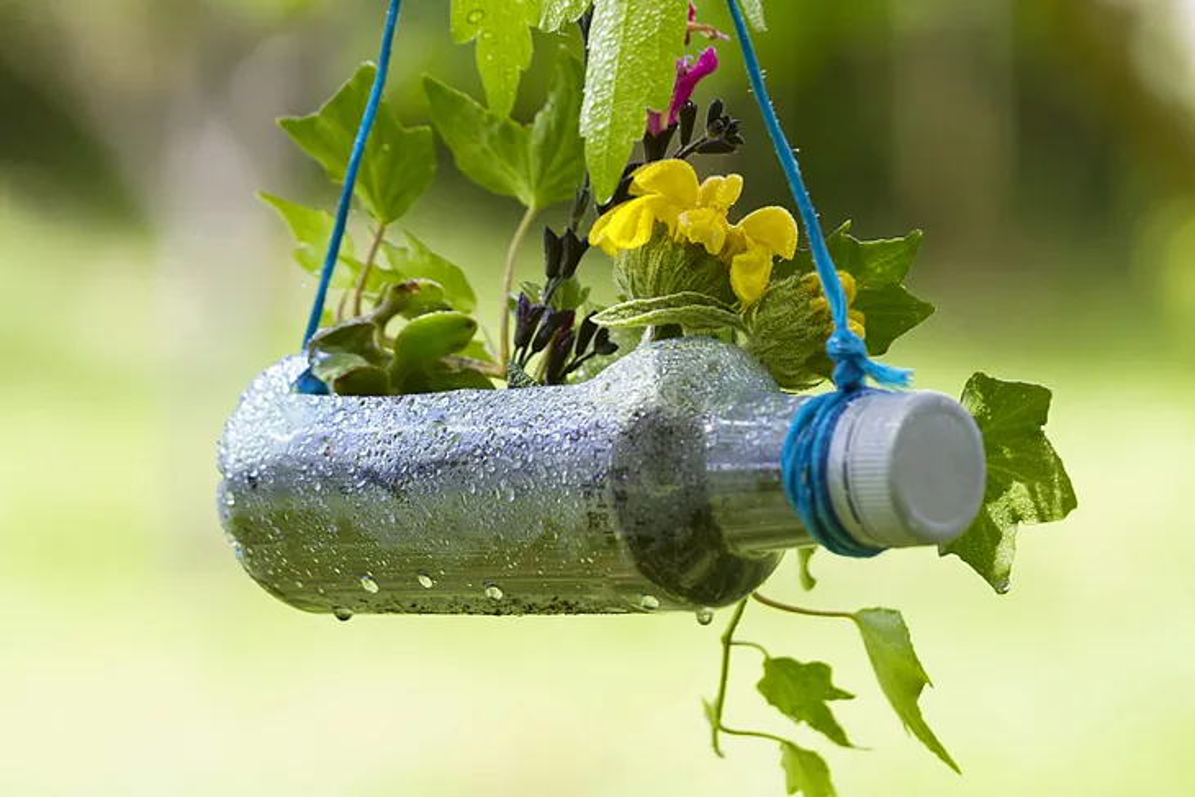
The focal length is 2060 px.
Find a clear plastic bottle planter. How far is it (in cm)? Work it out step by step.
Pixel: (567, 488)
Edges: (220, 501), (979, 468)
Span in the image = √((979 - 220)² + (501 - 468)²) = 760 px
True span ≈ 16.9 cm
Distance = focal length · true span / span in the image = 2060 · 16.9 / 760 = 45.8 cm
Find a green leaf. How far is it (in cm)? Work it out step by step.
Pixel: (1012, 475)
Edges: (1001, 593), (1020, 383)
Span in the image = √((1020 - 1001)² + (593 - 383)²) = 211 px
True span ≈ 5.3 cm
Distance = focal length · true span / span in the image = 2060 · 5.3 / 211 = 51.7 cm
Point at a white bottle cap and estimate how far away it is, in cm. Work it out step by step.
Pixel: (907, 470)
Edges: (871, 545), (940, 393)
Span in the image = √((940 - 871)² + (545 - 393)²) = 167 px
True span ≈ 3.3 cm
Distance = focal length · true span / span in the image = 2060 · 3.3 / 167 = 40.7 cm
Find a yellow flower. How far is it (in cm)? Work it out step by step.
Pixel: (701, 223)
Edges: (613, 208), (796, 251)
Span in the image = √((796 - 613)² + (251 - 208)²) = 188 px
True span ≈ 4.4 cm
Distance = focal length · true span / span in the image = 2060 · 4.4 / 188 = 48.2 cm
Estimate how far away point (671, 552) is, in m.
0.44
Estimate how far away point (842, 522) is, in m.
0.42
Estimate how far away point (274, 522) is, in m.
0.50
